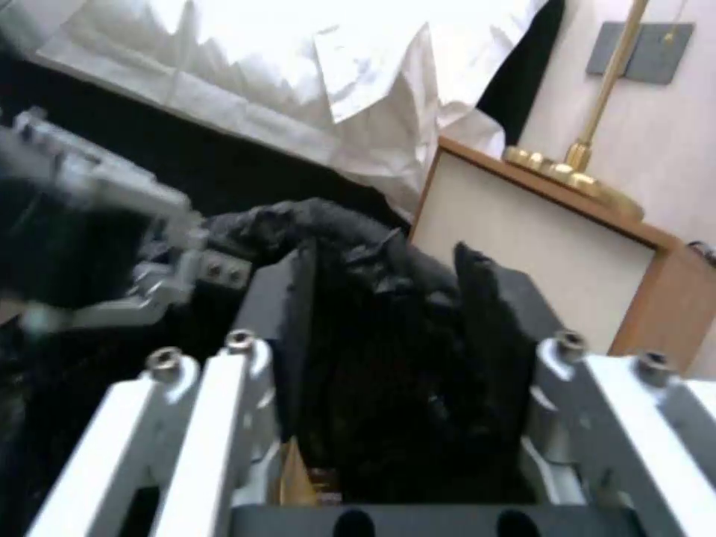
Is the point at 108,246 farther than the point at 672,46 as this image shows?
No

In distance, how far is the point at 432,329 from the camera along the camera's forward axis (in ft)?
0.712

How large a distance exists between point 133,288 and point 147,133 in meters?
0.474

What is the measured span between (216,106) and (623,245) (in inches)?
21.53

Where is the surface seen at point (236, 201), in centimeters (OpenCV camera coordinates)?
(-20.8, -8.8, 62.2)

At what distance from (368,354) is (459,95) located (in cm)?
68.2

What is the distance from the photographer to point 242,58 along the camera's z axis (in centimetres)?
50.5

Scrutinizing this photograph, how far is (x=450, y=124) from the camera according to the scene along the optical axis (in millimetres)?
797

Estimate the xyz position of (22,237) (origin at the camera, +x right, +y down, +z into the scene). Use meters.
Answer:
(-0.094, -0.007, 0.102)

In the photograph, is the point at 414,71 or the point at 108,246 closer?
the point at 108,246

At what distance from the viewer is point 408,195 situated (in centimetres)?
71.0

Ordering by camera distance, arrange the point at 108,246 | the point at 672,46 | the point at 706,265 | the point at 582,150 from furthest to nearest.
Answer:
1. the point at 672,46
2. the point at 582,150
3. the point at 706,265
4. the point at 108,246

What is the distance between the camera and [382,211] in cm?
78.0

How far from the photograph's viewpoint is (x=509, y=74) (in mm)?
944

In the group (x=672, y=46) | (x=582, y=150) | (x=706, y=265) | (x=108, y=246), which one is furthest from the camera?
(x=672, y=46)

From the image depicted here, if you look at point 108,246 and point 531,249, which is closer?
point 108,246

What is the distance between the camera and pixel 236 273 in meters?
0.170

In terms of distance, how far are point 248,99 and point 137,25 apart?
14.6cm

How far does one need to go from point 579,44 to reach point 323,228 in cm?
97.2

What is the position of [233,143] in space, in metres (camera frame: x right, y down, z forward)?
(-0.200, -0.153, 0.584)

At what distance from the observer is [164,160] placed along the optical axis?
1.791 feet

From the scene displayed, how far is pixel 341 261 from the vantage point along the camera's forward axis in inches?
8.26

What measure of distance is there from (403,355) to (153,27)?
0.443 metres
